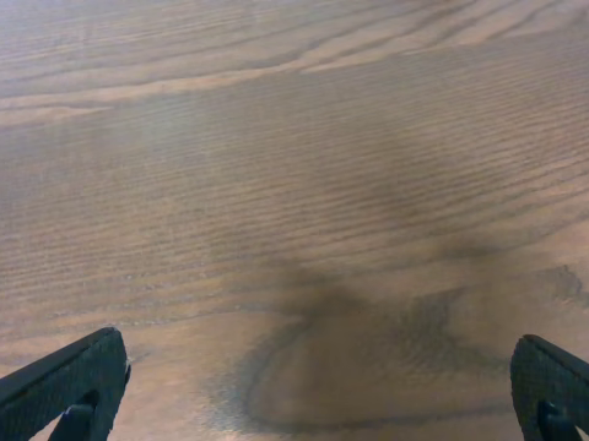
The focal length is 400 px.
Checking: how far is the surface at <248, 422> from my camera right now?
0.174m
depth from camera for the surface at <470, 145>
0.239m
Depth estimate for the surface at <501, 375>, please.
0.171m
What's the as-the-crow-flies distance from the surface at <501, 375> to the surface at <248, 422>?
0.113m
From the camera, how far is the surface at <463, 294>?
0.192m
what's the real distance the surface at <470, 145> to the surface at <479, 207>
0.046m
